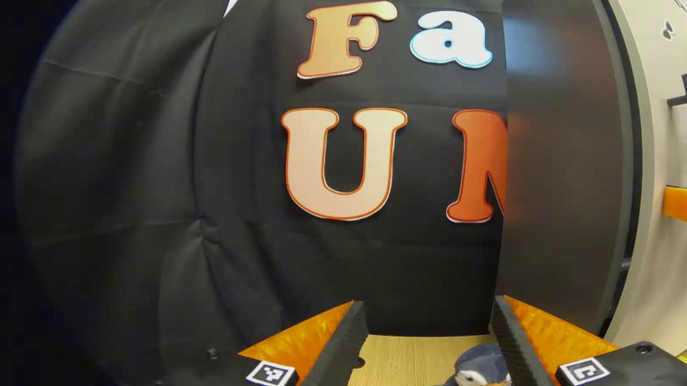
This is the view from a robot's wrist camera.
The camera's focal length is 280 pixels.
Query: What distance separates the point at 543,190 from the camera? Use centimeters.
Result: About 31.8cm
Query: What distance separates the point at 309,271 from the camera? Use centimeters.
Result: About 72.8cm
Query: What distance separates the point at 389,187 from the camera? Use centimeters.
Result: About 65.7cm
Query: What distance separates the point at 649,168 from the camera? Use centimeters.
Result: About 13.2cm
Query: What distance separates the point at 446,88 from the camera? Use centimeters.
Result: About 63.5cm
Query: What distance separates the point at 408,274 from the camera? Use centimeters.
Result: About 65.0cm
